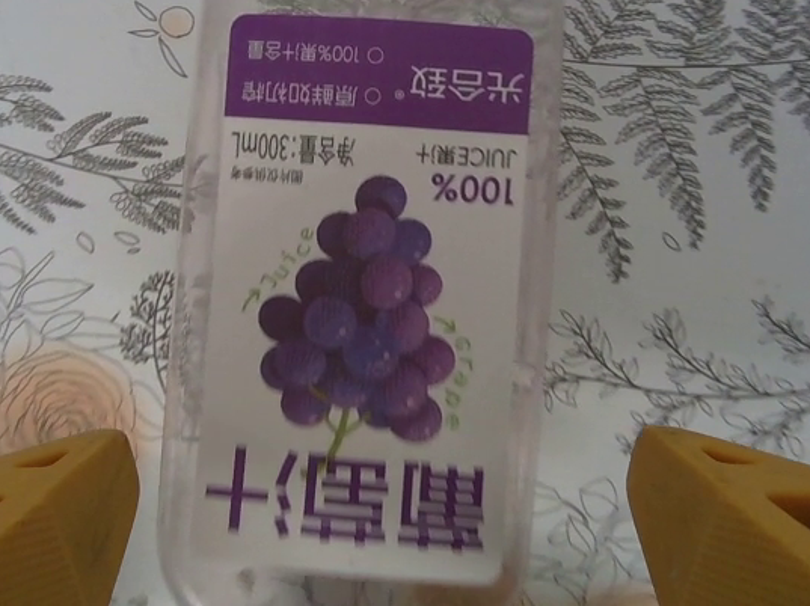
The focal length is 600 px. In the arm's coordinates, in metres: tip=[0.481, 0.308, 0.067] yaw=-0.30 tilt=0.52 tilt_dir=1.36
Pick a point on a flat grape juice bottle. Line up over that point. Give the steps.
Flat grape juice bottle: at (364, 275)
Where the gripper would land: (383, 450)
Offset right in the picture ≈ -0.003 m
Offset up in the picture ≈ 0.029 m
Picture right, in the arm's axes = (cos(yaw), sin(yaw)) = (cos(-0.30), sin(-0.30)) = (0.955, -0.296)
Picture up, in the arm's axes = (-sin(yaw), cos(yaw)) = (0.296, 0.955)
Move = offset right · picture right + offset up · picture up = -0.003 · (0.955, -0.296) + 0.029 · (0.296, 0.955) = (0.006, 0.029) m
Goal = tip + move = (0.481, 0.308) + (0.006, 0.029) = (0.487, 0.337) m
Length of the move = √(0.006² + 0.029²) = 0.030 m
Lined up before the move (within 0.02 m)? 0.030 ≥ 0.02, so no
